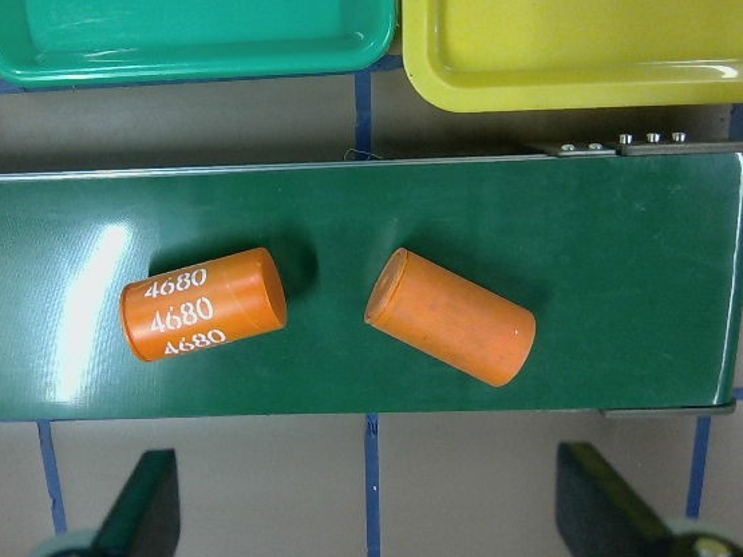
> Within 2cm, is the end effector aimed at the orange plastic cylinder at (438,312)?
Nope
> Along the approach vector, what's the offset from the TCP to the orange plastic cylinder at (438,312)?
165mm
